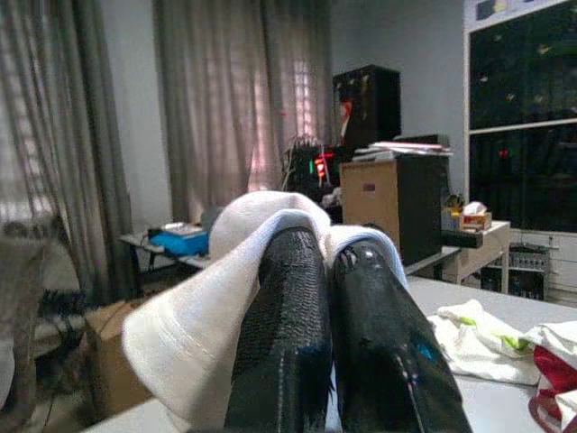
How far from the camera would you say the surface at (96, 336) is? That's 1.119 m.
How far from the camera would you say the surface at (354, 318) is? That's 0.066 m.
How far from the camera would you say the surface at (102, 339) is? That's 1.081 m.
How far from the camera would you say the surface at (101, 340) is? That's 1.084 m.
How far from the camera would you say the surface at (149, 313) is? That's 0.101 m.
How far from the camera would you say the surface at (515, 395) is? That's 0.528 m.
